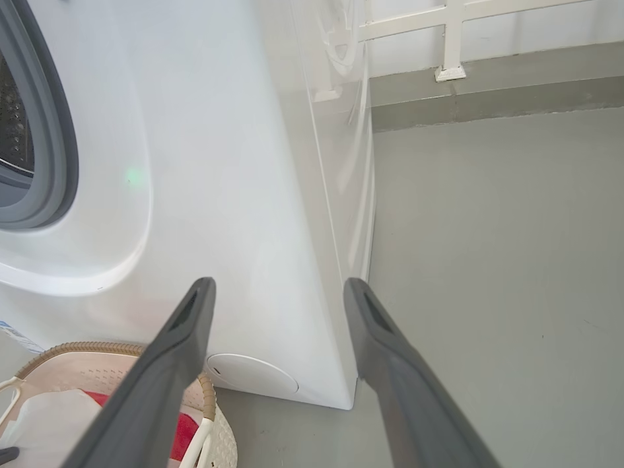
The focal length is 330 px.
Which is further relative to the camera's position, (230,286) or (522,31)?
(522,31)

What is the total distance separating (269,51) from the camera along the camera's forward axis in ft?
0.475

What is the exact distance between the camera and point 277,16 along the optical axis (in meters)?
0.151

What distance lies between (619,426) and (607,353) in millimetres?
90

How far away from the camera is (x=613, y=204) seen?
23.68 inches

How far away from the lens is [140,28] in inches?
5.45

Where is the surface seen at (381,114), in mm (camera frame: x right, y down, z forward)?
(183, -324, 941)

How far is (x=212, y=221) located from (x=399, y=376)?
0.163 m

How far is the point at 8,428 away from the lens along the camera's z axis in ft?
0.829

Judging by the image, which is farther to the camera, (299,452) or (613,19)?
(613,19)

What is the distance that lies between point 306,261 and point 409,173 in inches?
24.50

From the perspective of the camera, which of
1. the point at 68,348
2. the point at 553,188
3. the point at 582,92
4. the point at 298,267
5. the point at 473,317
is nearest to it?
the point at 298,267

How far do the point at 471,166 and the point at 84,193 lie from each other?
748mm

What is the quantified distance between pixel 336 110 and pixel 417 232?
39.8 centimetres

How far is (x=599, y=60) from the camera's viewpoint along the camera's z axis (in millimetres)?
889

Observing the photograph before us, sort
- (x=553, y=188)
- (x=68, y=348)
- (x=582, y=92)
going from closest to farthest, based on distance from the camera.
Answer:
(x=68, y=348), (x=553, y=188), (x=582, y=92)

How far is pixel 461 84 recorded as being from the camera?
3.038ft

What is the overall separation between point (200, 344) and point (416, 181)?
727 millimetres

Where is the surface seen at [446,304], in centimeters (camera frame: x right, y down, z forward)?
(19.3, 10.3, 49.6)

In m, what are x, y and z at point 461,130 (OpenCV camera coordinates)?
(0.369, -0.259, 0.889)

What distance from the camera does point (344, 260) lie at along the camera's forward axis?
11.60 inches

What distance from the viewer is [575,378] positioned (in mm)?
391

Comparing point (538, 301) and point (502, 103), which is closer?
point (538, 301)
